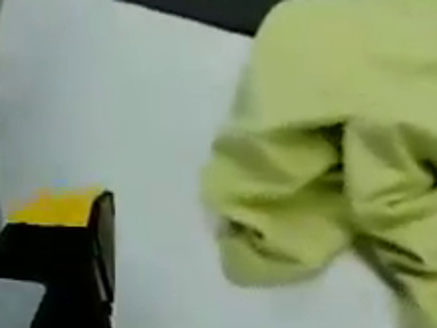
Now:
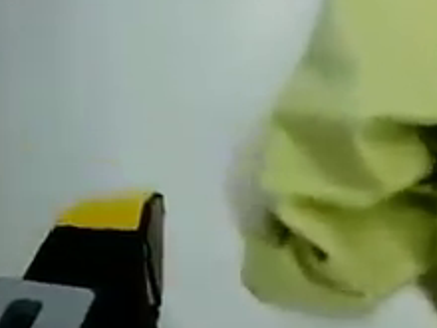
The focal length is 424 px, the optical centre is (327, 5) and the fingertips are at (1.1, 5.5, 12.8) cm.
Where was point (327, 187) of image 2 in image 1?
[256, 186]
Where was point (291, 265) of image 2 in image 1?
[247, 251]
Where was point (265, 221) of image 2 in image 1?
[225, 224]
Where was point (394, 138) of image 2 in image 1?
[297, 141]
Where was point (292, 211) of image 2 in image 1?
[232, 208]
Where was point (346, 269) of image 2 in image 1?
[281, 243]
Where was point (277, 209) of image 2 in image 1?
[223, 210]
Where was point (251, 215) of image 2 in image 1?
[218, 224]
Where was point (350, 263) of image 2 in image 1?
[285, 238]
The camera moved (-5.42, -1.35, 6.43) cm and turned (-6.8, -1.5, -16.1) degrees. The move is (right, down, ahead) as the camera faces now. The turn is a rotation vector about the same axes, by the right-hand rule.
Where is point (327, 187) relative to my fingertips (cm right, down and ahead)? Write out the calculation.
Same point in image 1: (256, 186)
Lens distortion: too large to triangulate
Depth by eye ≈ 15.7 cm
Right of the camera ≈ 0.0 cm
Down from the camera ≈ 7.2 cm
Offset = (right, down, depth) - fingertips = (0.0, 7.2, 15.7) - (1.1, 5.5, 12.8) = (-1.1, 1.7, 2.9) cm
Between the fingers? no
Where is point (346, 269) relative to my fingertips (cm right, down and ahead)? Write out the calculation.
Same point in image 1: (281, 243)
Lens distortion: noticeable, but triangulation still works here
Without the rotation = (281, 243) rotated by (6.8, 1.5, 16.1) degrees = (241, 162)
Disparity in y = 162 - 269 = -107 px
Pixels from centre = 162 - 5 = 157 px
Depth = (focal length × move down - pixels from centre × move ahead) / disparity = (424 × (-1.35) - 157 × 6.43) / (-107) = (-572.4 - 1009.51) / (-107) = -1581.91 / (-107) = 14.8 cm
Right of the camera ≈ 0.8 cm
Down from the camera ≈ 10.7 cm
Offset = (right, down, depth) - fingertips = (0.8, 10.7, 14.8) - (1.1, 5.5, 12.8) = (-0.3, 5.2, 2.0) cm
Between the fingers? no
